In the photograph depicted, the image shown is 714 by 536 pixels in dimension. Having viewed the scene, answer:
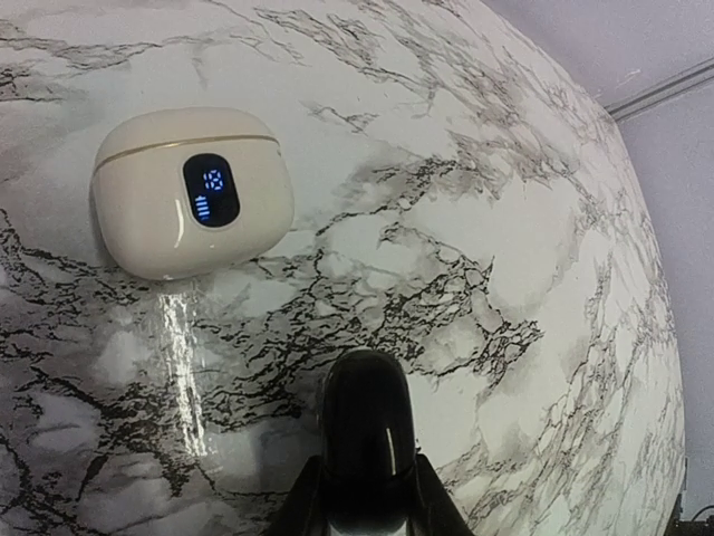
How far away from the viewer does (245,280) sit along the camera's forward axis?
10.7cm

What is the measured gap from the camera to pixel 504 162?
21.9 cm

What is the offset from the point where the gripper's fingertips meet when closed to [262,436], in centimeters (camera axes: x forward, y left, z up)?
(0.5, 3.0, 0.8)

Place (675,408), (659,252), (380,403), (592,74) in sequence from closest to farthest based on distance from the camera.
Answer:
(380,403) → (675,408) → (592,74) → (659,252)

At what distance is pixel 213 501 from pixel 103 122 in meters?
0.114

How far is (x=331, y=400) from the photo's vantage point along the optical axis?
0.255 feet

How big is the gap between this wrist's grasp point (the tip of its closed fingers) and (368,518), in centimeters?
2.1

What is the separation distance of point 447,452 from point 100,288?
0.438 feet

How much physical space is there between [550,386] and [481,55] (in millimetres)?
244

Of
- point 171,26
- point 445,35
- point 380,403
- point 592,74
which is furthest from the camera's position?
point 592,74

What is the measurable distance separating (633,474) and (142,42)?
46.7cm

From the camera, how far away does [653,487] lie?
0.312m

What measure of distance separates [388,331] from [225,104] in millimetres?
99

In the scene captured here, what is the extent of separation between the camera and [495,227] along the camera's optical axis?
7.55 inches

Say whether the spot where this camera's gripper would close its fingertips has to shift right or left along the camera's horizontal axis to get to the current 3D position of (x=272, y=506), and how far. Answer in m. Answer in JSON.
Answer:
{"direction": "left", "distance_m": 0.028}

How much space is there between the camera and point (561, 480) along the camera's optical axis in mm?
183

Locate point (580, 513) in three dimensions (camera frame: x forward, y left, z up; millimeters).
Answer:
(192, -148, -162)

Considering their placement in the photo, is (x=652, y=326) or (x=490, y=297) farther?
(x=652, y=326)

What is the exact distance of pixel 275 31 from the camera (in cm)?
13.6

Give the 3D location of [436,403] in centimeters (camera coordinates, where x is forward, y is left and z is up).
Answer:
(13.8, -2.8, -4.9)

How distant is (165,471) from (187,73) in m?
0.125

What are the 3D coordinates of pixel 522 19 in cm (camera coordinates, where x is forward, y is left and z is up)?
(36.8, -19.9, 32.0)

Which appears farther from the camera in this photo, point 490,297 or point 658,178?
point 658,178

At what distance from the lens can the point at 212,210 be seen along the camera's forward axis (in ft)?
0.269

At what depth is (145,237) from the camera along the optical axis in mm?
74

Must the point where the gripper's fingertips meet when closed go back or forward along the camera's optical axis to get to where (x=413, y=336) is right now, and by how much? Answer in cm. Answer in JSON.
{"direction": "forward", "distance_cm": 4.7}

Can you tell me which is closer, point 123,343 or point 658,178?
point 123,343
